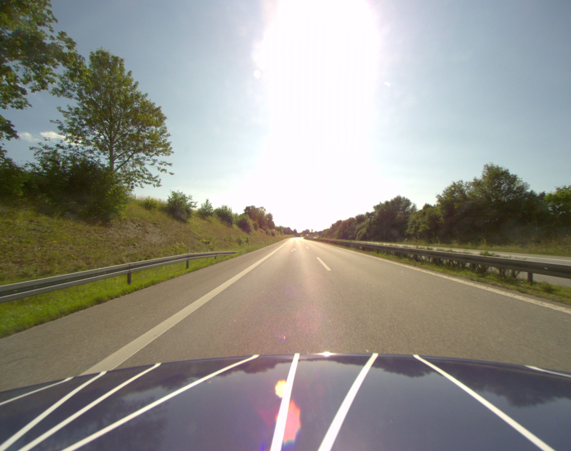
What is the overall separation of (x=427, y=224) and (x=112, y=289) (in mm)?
45502

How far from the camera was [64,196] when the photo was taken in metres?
15.6

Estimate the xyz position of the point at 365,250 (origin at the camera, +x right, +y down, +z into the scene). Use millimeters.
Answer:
(7495, 2349, 21082)

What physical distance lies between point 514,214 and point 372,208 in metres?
41.1

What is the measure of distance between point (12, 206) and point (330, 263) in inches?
622

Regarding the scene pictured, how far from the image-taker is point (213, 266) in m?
13.1

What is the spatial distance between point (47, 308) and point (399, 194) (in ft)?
216

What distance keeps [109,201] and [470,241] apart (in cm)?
3889

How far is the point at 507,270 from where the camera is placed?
6135mm

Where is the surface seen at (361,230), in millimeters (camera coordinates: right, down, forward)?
(25574, 1873, 76159)

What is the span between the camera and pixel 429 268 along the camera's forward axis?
10016mm

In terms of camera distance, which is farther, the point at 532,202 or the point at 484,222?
the point at 484,222

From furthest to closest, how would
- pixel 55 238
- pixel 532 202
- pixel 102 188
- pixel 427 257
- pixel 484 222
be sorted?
pixel 484 222 > pixel 532 202 > pixel 102 188 > pixel 55 238 > pixel 427 257

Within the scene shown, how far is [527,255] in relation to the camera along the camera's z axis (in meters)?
17.5

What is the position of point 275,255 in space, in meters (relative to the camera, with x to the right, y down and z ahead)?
(-0.78, 2.57, 19.23)

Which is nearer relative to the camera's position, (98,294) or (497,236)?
(98,294)

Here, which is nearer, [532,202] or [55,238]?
[55,238]

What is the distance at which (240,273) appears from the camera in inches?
415

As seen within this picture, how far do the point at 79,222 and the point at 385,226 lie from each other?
5894 centimetres

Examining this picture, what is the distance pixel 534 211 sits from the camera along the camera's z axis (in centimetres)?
2642

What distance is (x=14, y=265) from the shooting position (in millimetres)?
8312

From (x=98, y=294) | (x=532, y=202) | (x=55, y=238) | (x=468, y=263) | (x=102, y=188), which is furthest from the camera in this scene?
(x=532, y=202)

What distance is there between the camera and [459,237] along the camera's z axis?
108ft
